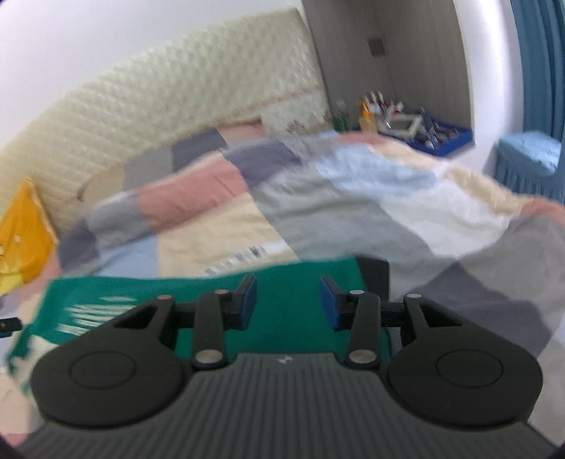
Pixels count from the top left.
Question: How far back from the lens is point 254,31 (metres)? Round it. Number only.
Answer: 0.82

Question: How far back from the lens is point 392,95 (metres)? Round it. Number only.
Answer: 1.16

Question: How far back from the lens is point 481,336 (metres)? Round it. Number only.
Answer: 0.05

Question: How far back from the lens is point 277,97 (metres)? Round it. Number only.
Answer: 0.95

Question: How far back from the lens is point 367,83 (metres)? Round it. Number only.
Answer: 1.09

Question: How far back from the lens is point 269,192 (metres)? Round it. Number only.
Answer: 0.61

